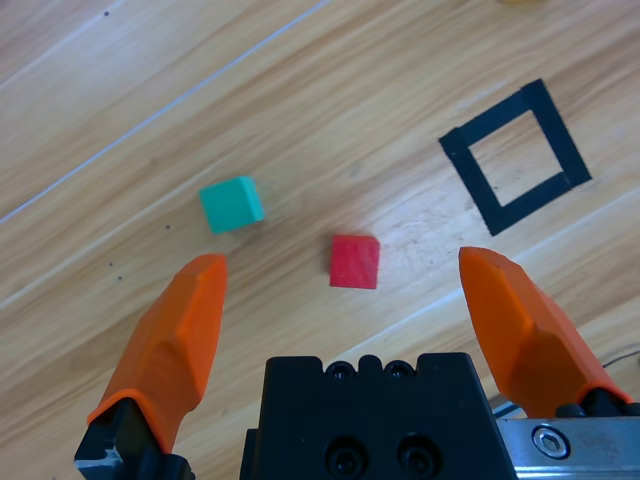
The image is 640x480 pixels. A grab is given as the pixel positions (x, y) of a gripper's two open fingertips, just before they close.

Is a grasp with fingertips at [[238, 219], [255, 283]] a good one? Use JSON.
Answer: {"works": false, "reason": "finger_hits_object"}

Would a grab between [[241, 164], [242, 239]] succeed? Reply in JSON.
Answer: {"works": true}

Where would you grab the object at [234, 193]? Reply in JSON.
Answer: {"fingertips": [[214, 172], [258, 235]]}

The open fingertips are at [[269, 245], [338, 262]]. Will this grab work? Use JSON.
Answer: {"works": false, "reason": "finger_hits_object"}

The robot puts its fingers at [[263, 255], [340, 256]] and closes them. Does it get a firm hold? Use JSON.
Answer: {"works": false, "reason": "finger_hits_object"}

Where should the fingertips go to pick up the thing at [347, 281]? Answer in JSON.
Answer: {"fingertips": [[319, 254], [386, 261]]}

